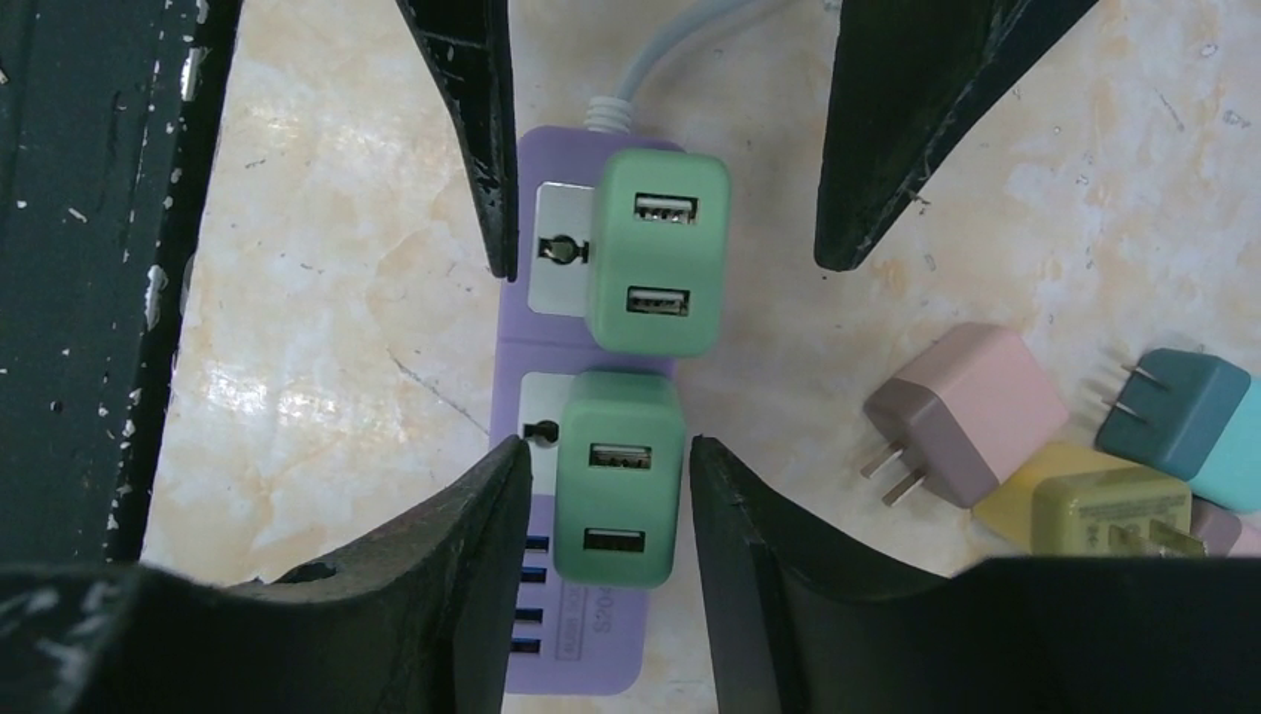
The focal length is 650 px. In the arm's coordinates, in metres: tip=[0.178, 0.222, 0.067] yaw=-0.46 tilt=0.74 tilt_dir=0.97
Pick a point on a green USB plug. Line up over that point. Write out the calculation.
Green USB plug: pixel (623, 432)
Where the gripper would land: (613, 450)
Offset right in the picture: about 0.000 m
Offset up in the picture: about 0.010 m
Picture right, in the arm's axes = (cos(yaw), sin(yaw)) = (cos(-0.46), sin(-0.46)) = (0.896, -0.444)
Picture up, in the arm's axes = (-sin(yaw), cos(yaw)) = (0.444, 0.896)
Move = offset right * picture right + offset up * picture up = 0.000 * (0.896, -0.444) + 0.010 * (0.444, 0.896) = (0.004, 0.009) m
Goal = tip + move = (0.178, 0.222) + (0.004, 0.009) = (0.182, 0.231) m
Distance to move = sqrt(0.004^2 + 0.009^2) = 0.010 m
Lined up before moving (within 0.02 m)? 0.010 < 0.02, so yes
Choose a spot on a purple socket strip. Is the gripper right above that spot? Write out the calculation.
Purple socket strip: pixel (580, 624)
Where the gripper would land: (613, 450)
Offset right in the picture: about -0.006 m
Offset up in the picture: about -0.055 m
Picture right, in the arm's axes = (cos(yaw), sin(yaw)) = (cos(-0.46), sin(-0.46)) = (0.896, -0.444)
Picture up, in the arm's axes = (-sin(yaw), cos(yaw)) = (0.444, 0.896)
Move = offset right * picture right + offset up * picture up = -0.006 * (0.896, -0.444) + (-0.055) * (0.444, 0.896) = (-0.030, -0.047) m
Goal = tip + move = (0.178, 0.222) + (-0.030, -0.047) = (0.148, 0.175) m
Distance to move = sqrt((-0.030)^2 + (-0.047)^2) = 0.056 m
Lined up (within 0.02 m)? 0.056 >= 0.02, so no
